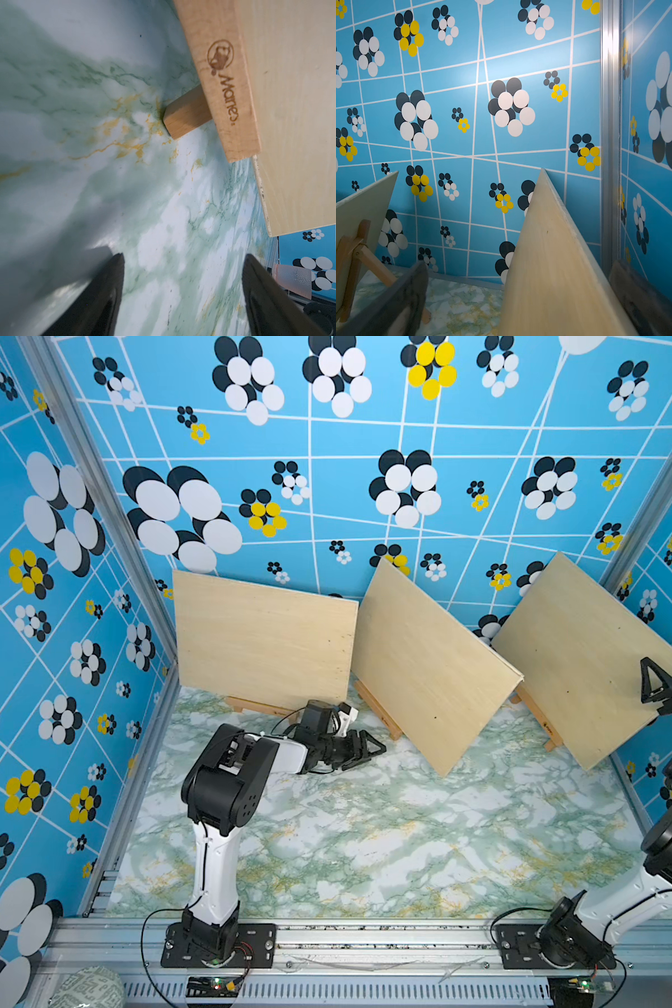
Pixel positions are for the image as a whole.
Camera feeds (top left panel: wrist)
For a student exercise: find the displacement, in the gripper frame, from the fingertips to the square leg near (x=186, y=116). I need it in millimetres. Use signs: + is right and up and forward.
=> 5, 56, 55
